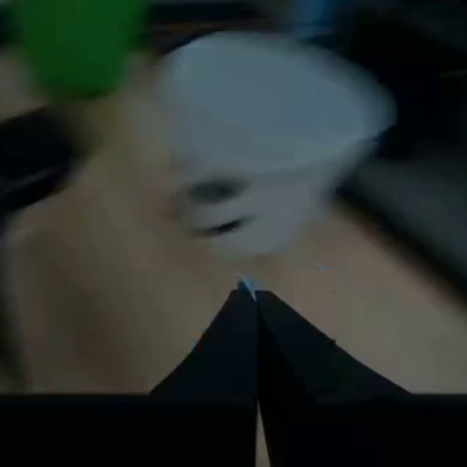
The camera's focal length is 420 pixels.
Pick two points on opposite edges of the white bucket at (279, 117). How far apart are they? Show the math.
Real size ≈ 14.3 cm
Edge pixels: (166, 60), (330, 191)
Size in the image = √((330 - 166)² + (191 - 60)²) = 210 px
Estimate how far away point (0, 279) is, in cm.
26.9
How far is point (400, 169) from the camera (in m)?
2.142
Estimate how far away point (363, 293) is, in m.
0.324
